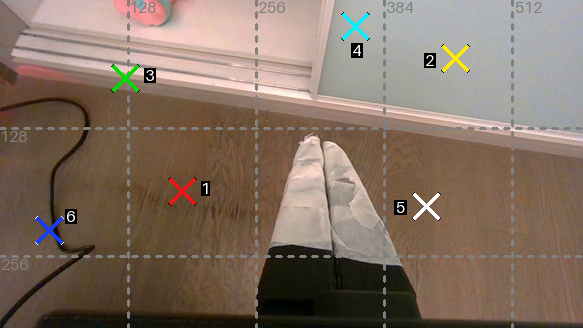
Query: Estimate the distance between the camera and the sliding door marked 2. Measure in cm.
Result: 52.9
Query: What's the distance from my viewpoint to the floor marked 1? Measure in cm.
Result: 69.8
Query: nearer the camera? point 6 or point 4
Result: point 4
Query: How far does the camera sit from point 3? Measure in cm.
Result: 73.1
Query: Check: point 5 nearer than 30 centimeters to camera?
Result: No.
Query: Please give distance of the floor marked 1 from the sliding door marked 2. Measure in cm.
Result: 63.8
